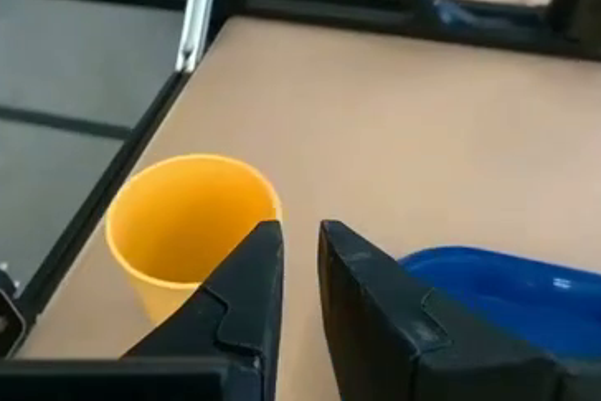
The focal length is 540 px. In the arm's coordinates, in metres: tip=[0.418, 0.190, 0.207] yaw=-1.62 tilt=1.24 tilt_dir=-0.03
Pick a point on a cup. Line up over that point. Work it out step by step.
Cup: pixel (182, 228)
Where the gripper would land: below the image
Gap right in the image: about -0.059 m
Gap up in the image: about 0.129 m
Image right, in the arm's axes = (cos(yaw), sin(yaw)) = (cos(-1.62), sin(-1.62)) = (-0.049, -0.999)
Image up, in the arm's axes = (-sin(yaw), cos(yaw)) = (0.999, -0.049)
Move = gap right * image right + gap up * image up = -0.059 * (-0.049, -0.999) + 0.129 * (0.999, -0.049) = (0.132, 0.053) m
Goal = tip + move = (0.418, 0.190) + (0.132, 0.053) = (0.550, 0.243) m
Distance to move = sqrt(0.132^2 + 0.053^2) = 0.142 m
Already lined up (within 0.02 m)? 0.142 >= 0.02, so no
